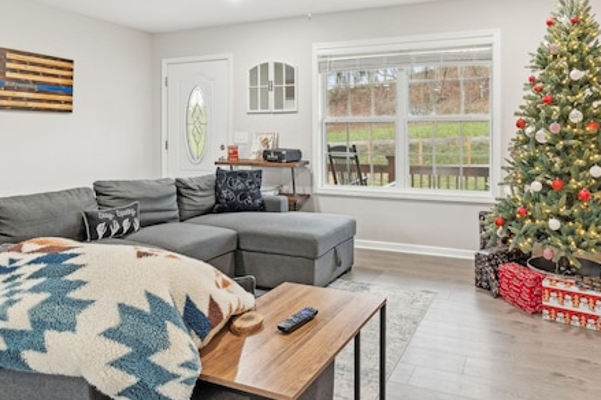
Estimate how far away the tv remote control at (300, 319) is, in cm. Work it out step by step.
Opposite edges: (278, 331), (316, 309)
Real span across the view ≈ 13.3 cm
Span in pixels = sqrt((316 - 278)^2 + (331 - 309)^2) = 44 px
Focal length ≈ 450 px
Depth = focal length * real span / span in pixels = 450 * 13.3 / 44 = 136.0 cm
